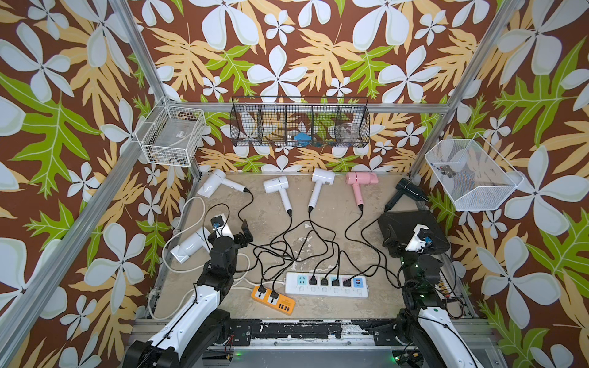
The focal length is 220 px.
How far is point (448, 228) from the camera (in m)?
0.985
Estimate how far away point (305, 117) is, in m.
0.969
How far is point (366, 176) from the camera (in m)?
1.143
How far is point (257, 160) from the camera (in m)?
1.206
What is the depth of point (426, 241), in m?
0.659
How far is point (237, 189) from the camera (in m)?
1.146
